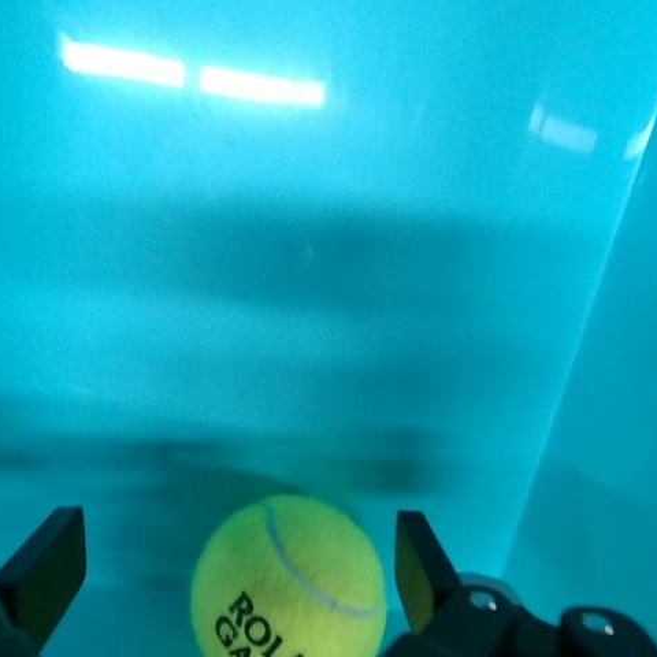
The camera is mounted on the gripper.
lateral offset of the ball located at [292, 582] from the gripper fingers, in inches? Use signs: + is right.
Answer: +0.6
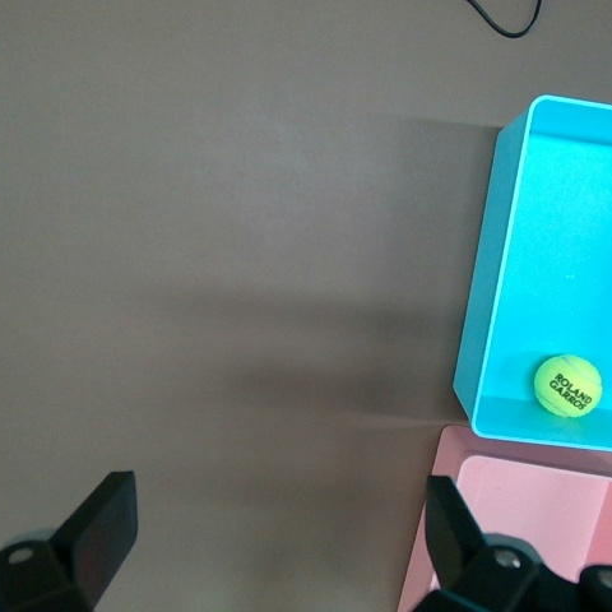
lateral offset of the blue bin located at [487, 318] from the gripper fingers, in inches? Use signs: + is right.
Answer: +7.1
